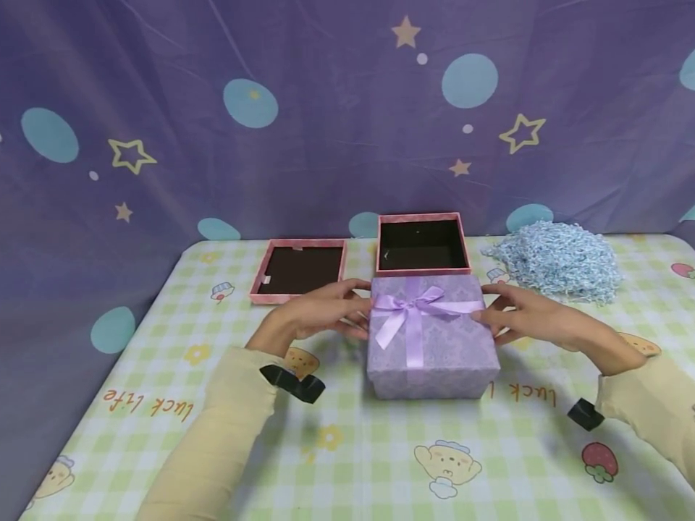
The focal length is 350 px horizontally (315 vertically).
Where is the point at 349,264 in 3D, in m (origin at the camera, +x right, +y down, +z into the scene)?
(0.004, 0.009, 0.677)

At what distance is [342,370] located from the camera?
1.706 feet

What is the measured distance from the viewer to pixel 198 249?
750 millimetres

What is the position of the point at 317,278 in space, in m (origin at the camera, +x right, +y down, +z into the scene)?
(-0.059, 0.039, 0.692)

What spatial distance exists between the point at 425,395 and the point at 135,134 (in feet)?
2.02

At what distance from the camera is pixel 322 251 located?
709 mm

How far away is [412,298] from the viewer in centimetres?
44.2

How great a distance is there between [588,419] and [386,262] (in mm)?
413

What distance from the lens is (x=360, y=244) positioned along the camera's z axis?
0.71 meters

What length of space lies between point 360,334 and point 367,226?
30.0 cm

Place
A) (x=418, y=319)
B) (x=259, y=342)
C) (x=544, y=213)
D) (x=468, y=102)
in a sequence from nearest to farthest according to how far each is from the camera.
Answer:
(x=259, y=342) < (x=418, y=319) < (x=468, y=102) < (x=544, y=213)

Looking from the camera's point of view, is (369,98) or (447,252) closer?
(369,98)

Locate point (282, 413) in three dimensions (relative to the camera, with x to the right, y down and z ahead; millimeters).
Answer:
(-88, 233, 484)

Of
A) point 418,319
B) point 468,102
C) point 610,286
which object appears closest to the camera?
point 418,319

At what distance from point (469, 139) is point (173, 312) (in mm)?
596

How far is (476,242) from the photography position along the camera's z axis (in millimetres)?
657

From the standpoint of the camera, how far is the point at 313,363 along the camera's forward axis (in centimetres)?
53.6

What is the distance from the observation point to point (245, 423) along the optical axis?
1.118ft

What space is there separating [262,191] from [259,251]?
0.15 metres

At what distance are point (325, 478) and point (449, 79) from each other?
23.07 inches

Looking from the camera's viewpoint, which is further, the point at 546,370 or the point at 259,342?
the point at 546,370

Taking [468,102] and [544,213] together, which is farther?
[544,213]

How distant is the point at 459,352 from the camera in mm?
385
